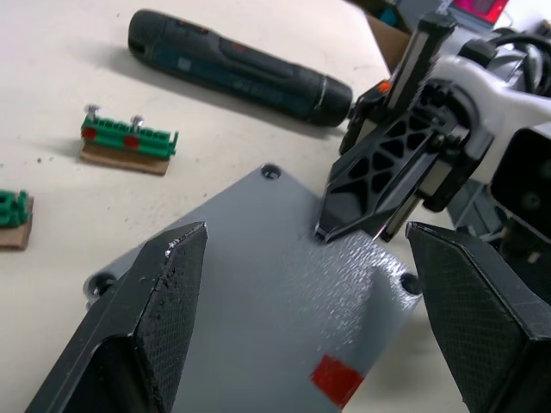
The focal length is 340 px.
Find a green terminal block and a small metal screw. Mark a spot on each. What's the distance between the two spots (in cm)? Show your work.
Green terminal block: pixel (14, 204), depth ≈ 13.9 cm
Small metal screw: pixel (136, 120), depth ≈ 18.2 cm
Difference in the image plane ≈ 5.6 cm
Depth difference = 18.2 - 13.9 = 4.3 cm
Total distance = sqrt(difference in the image plane^2 + depth difference^2) = sqrt(5.6^2 + 4.3^2) = 7.1 cm
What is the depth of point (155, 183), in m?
0.192
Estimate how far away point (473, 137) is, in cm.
14.8
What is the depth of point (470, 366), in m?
0.069
